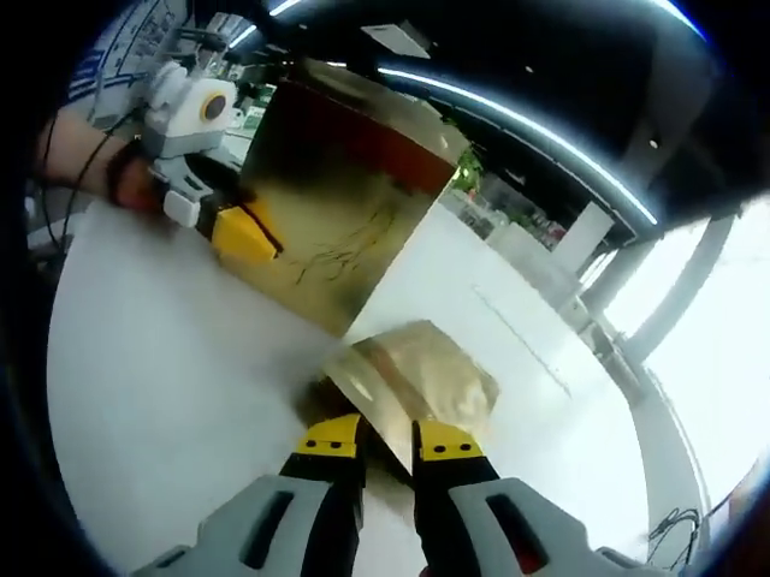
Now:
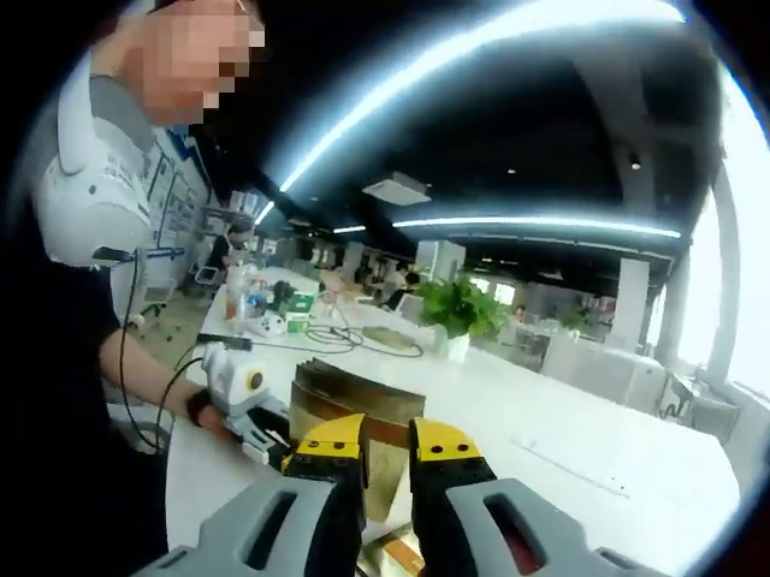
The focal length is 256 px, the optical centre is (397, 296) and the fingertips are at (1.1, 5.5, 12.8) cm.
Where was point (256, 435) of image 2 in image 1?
[190, 181]
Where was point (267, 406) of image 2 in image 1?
[214, 156]
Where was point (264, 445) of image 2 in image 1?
[197, 192]
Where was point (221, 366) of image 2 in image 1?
[175, 88]
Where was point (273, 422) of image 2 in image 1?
[217, 173]
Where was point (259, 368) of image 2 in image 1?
[223, 92]
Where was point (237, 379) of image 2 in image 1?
[190, 99]
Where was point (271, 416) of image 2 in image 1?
[216, 166]
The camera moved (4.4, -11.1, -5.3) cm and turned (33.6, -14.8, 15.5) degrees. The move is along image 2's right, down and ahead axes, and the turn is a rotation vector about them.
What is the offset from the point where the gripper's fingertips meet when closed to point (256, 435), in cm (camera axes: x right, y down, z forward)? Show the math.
Same point in image 1: (190, 181)
Lens distortion: too large to triangulate
Depth ≈ 22.2 cm
Right of the camera ≈ -15.6 cm
Down from the camera ≈ 15.5 cm
Offset = (right, down, depth) - fingertips = (-15.6, 15.5, 22.2) - (1.1, 5.5, 12.8) = (-16.7, 10.0, 9.4) cm
Would the fingertips close on that exact spot? no
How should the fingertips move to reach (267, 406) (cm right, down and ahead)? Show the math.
Same point in image 1: (214, 156)
Lens distortion: too large to triangulate
Depth ≈ 27.8 cm
Right of the camera ≈ -16.8 cm
Down from the camera ≈ 14.2 cm
Offset = (right, down, depth) - fingertips = (-16.8, 14.2, 27.8) - (1.1, 5.5, 12.8) = (-17.9, 8.7, 15.0) cm
Would the fingertips close on that exact spot? no
